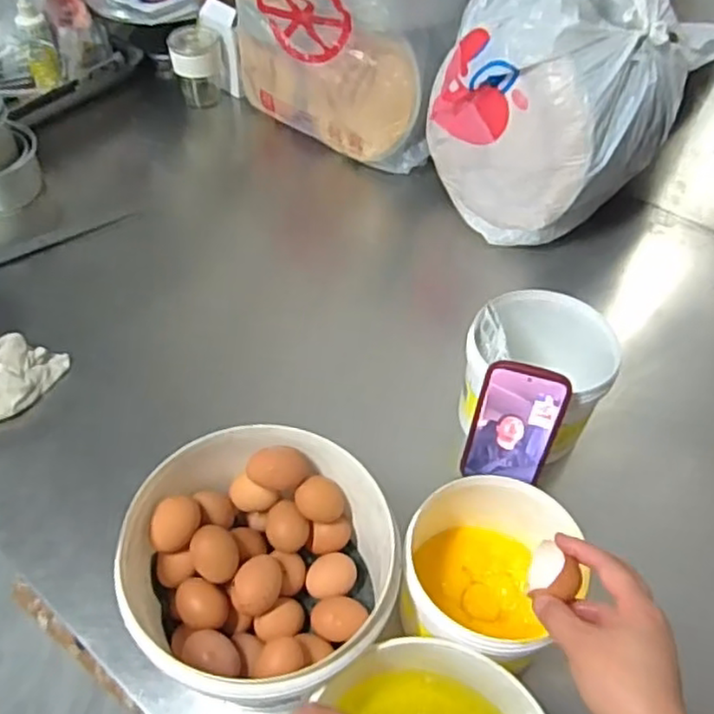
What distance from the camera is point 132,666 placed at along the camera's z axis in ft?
2.07

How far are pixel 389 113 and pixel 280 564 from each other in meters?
0.73

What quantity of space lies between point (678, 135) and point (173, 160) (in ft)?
2.95

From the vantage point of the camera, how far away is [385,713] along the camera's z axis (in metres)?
0.57

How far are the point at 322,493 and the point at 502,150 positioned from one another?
0.54 metres

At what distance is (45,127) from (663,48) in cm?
90.7

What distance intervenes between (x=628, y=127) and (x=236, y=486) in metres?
0.66

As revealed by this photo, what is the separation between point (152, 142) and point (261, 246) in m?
0.29

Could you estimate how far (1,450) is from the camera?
0.78 metres

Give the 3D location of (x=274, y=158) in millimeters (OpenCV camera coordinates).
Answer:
(-158, -368, 1300)

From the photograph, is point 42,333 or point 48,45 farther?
point 48,45

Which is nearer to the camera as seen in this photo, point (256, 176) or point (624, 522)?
point (624, 522)

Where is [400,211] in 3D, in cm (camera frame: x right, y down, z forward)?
(7.0, -24.0, 116.8)

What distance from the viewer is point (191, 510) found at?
60.9 centimetres

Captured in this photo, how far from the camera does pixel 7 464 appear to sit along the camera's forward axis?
764mm

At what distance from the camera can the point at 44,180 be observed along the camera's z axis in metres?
1.10

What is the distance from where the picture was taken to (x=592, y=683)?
1.332 ft

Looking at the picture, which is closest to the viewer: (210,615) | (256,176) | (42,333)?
(210,615)

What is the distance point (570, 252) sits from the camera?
3.954ft

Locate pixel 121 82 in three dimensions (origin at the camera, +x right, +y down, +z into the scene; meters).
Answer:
(-0.429, -0.493, 1.256)

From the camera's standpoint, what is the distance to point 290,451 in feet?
2.05

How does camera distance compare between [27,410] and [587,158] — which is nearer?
[27,410]

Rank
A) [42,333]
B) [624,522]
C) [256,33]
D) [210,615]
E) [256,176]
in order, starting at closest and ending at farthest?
1. [210,615]
2. [624,522]
3. [42,333]
4. [256,33]
5. [256,176]
